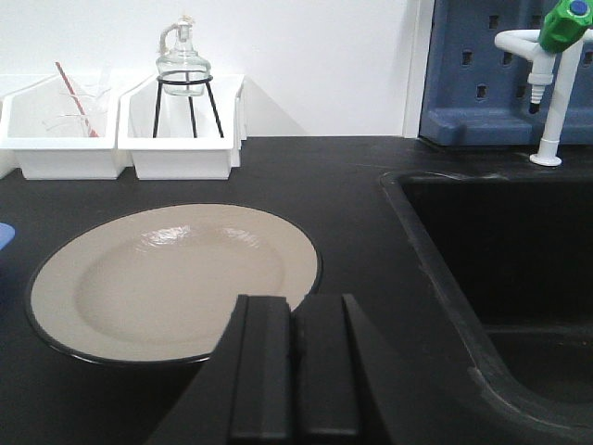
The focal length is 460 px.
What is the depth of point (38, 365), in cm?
33.9
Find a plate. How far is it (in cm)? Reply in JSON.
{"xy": [168, 279], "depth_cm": 39.8}
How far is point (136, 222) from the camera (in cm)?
44.4
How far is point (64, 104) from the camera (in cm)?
73.4
